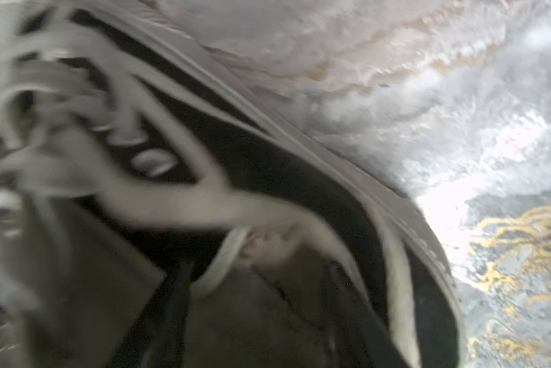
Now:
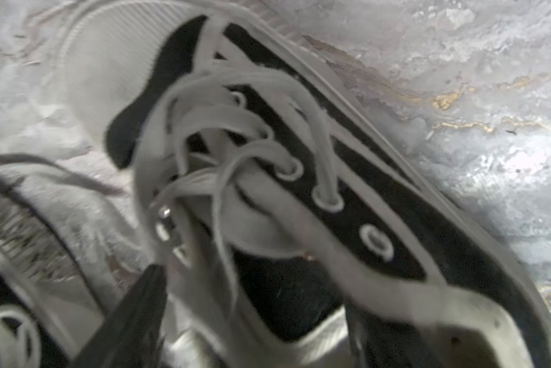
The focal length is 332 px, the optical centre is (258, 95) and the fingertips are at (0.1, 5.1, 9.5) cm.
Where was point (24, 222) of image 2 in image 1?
out of view
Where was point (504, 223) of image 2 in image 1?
[404, 176]
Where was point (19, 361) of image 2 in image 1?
out of view
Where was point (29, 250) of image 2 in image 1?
out of view
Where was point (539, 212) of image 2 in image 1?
[434, 157]
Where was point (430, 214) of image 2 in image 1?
[255, 144]
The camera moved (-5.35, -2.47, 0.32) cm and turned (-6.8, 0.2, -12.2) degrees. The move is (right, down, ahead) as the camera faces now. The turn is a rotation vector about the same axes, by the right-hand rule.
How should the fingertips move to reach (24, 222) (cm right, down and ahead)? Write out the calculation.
Same point in image 1: out of view, so can't triangulate
Depth ≈ 20.3 cm
Right of the camera ≈ -14.3 cm
Down from the camera ≈ 7.2 cm
From the fingertips = (right, down, depth) - fingertips = (-14.3, 7.2, 20.3) - (0.1, 5.1, 9.5) = (-14.4, 2.1, 10.8) cm
Would closing now pinch that exact spot? no
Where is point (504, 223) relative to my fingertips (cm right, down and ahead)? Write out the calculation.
Same point in image 1: (404, 176)
Lens distortion: small
Corrected for the turn = (404, 176) rotated by (6.8, -0.2, 12.2) degrees = (383, 163)
Shift in x = 383 - 504 = -121 px
Pixels from centre = 383 - 258 = 125 px
Depth = (focal length × move right - pixels from centre × move ahead) / shift = (332 × (-5.35) - 125 × 0.32) / (-121) = (-1776.2 - 40) / (-121) = -1816.2 / (-121) = 15.0 cm
Right of the camera ≈ 11.2 cm
Down from the camera ≈ 5.4 cm
From the fingertips = (right, down, depth) - fingertips = (11.2, 5.4, 15.0) - (0.1, 5.1, 9.5) = (11.1, 0.3, 5.5) cm
Would closing now pinch that exact spot? no
